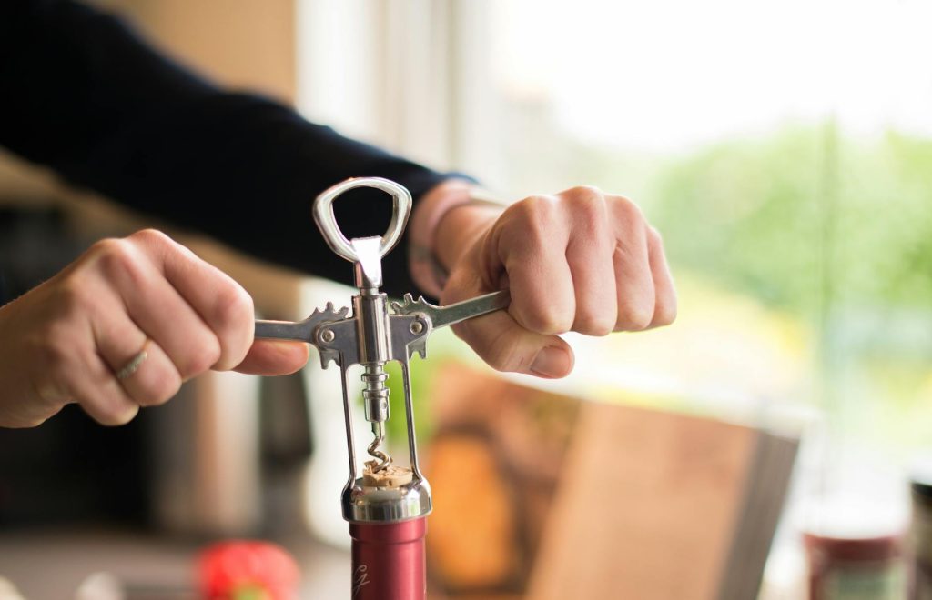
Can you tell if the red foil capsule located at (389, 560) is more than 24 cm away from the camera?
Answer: yes
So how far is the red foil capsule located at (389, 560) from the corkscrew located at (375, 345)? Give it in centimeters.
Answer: around 8.3 cm
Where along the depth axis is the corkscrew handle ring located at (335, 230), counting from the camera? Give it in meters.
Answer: around 0.590 m
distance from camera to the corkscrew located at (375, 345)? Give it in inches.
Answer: around 23.2 in
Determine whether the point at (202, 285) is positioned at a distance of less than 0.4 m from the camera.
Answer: no
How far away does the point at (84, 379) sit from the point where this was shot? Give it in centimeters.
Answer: around 56.8 cm
